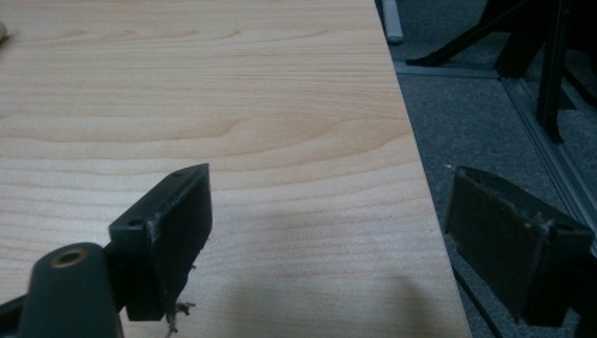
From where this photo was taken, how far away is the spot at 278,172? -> 148 mm
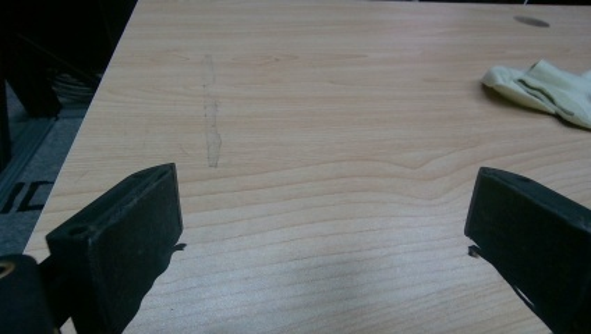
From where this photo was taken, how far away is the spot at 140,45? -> 290 mm
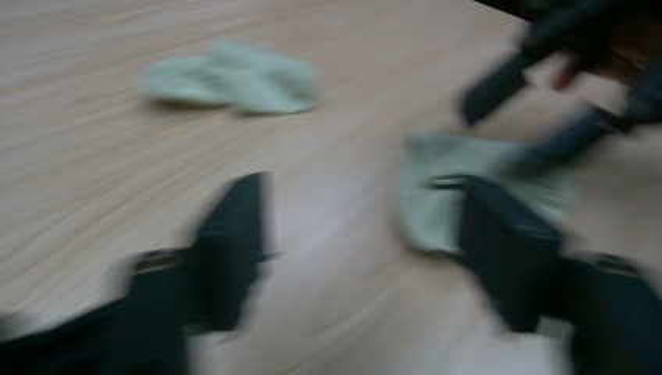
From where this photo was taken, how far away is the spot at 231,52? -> 270 mm
